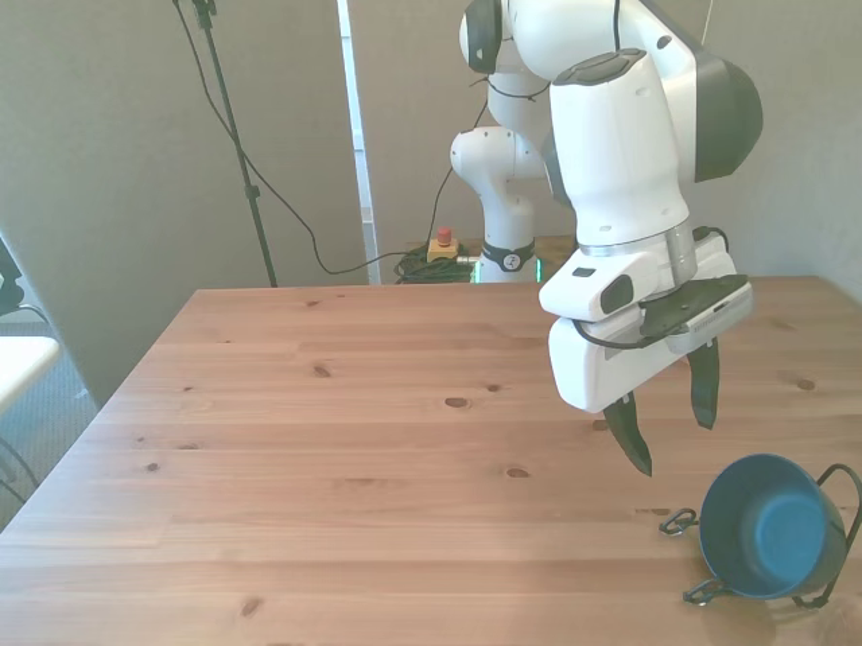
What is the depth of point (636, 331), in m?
0.440
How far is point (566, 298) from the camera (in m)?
0.411
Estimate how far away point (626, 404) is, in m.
0.455
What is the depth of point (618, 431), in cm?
48.0
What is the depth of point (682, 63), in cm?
48.5
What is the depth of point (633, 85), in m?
0.369
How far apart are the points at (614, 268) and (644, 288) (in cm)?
2.8
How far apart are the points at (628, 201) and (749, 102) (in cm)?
14.9
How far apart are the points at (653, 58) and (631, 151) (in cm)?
21.4
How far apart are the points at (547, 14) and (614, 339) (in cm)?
38.3
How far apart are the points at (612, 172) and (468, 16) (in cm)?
49.0
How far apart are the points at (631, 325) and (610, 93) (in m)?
0.179
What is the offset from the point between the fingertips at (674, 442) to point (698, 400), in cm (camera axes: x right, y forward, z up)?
2.6, 0.6, 3.9
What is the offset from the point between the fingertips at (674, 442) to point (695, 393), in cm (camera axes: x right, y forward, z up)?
2.3, 0.5, 4.6
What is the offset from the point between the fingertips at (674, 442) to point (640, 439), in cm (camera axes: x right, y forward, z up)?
-4.6, -3.6, 1.1
